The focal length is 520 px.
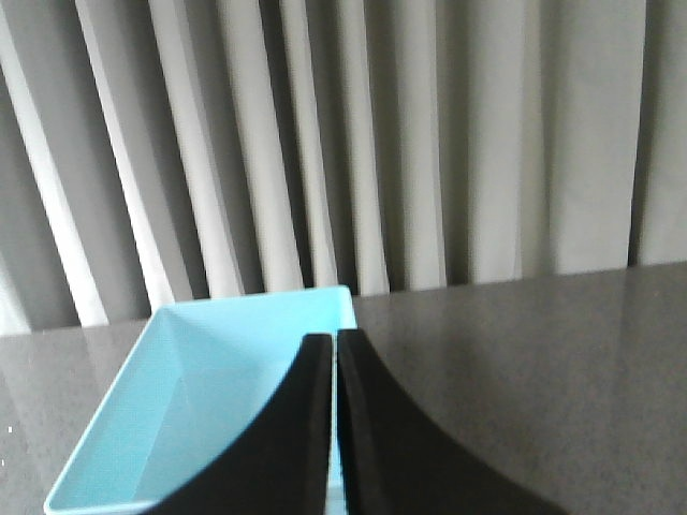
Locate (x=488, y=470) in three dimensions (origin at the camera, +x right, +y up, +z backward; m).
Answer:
(0.018, -0.030, -0.066)

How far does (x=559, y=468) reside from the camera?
0.49m

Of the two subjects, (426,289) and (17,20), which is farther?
(426,289)

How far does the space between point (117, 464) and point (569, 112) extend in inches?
26.88

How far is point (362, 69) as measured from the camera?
682 millimetres

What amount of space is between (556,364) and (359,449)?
0.61 meters

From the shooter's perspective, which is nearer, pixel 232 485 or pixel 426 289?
pixel 232 485

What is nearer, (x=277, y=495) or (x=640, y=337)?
(x=277, y=495)

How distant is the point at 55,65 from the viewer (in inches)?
27.16

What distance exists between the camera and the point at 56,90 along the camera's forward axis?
2.285 feet

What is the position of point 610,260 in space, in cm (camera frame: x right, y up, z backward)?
(41.2, -4.1, -82.1)

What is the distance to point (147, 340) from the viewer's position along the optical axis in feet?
1.88

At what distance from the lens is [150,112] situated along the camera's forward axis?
0.72 metres

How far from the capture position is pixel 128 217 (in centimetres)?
80.5

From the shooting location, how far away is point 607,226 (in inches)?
31.27

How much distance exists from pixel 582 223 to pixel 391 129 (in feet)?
1.07

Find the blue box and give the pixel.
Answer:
[203,412]

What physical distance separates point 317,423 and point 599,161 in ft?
2.55
